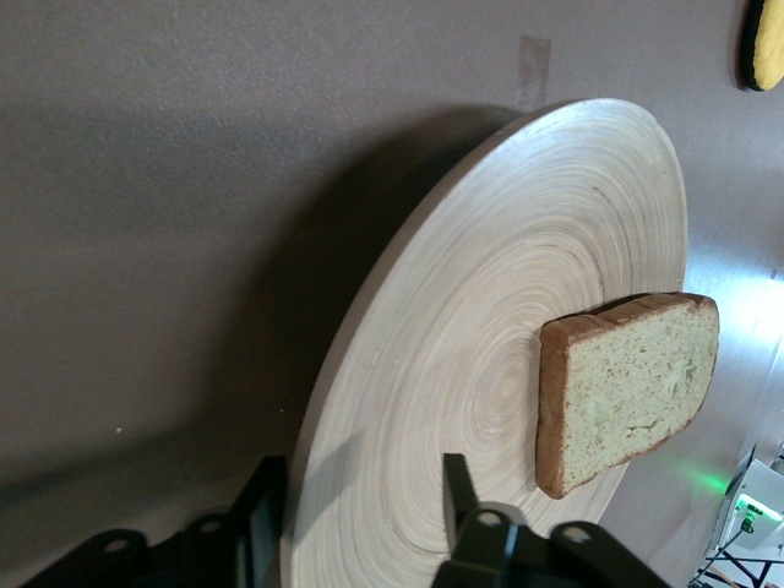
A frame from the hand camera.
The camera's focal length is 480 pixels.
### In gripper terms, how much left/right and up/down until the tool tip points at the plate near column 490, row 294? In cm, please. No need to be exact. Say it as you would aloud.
five centimetres to the right, six centimetres up

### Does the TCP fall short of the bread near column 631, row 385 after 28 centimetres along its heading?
no

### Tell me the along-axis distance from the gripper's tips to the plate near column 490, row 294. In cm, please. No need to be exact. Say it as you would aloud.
six centimetres

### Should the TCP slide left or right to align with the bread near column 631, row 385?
right

